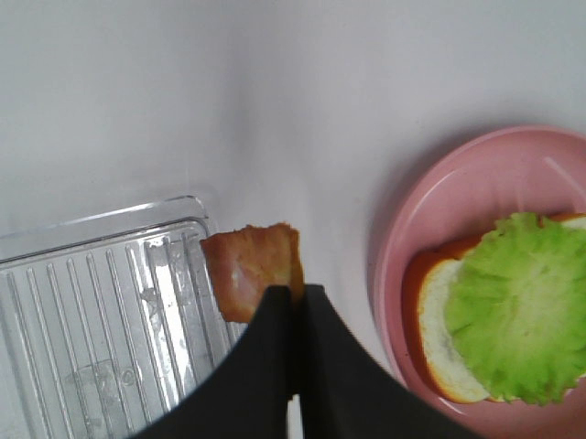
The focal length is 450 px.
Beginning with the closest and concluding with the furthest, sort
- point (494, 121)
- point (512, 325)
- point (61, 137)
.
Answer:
1. point (61, 137)
2. point (512, 325)
3. point (494, 121)

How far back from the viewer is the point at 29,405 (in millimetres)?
264

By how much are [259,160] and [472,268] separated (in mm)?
147

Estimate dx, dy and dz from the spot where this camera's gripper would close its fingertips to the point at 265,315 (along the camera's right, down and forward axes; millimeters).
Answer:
(-5, -6, -23)

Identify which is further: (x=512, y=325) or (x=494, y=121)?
(x=494, y=121)

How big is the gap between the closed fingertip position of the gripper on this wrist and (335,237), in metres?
0.176

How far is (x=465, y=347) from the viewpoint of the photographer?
0.278m

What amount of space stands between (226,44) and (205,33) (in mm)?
14

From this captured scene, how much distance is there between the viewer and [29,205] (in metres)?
0.262

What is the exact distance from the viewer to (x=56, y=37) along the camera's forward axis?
26.1 cm

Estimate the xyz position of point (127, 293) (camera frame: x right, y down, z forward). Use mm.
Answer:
(-98, 56, 272)

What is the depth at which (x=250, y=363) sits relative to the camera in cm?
8.0

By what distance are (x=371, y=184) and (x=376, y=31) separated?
0.099m

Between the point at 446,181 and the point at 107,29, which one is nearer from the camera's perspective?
the point at 107,29

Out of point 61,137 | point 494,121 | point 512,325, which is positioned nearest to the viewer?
point 61,137

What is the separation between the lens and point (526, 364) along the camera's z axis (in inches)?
11.24

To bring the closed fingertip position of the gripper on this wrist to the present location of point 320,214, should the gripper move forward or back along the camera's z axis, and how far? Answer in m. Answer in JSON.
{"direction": "forward", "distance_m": 0.171}

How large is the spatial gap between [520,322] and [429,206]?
0.090m

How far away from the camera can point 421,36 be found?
299 mm

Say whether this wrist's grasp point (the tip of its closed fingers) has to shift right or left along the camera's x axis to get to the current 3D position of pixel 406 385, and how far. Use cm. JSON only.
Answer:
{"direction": "right", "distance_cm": 7.1}

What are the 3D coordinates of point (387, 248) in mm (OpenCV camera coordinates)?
(58, 29, 271)

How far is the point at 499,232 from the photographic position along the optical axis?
0.281 metres

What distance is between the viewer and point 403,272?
0.963ft

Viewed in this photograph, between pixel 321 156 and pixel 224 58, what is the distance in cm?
8.6

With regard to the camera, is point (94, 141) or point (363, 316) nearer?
point (94, 141)

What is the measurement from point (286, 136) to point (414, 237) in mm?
106

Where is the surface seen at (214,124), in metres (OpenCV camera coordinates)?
(-0.047, -0.046, 0.279)
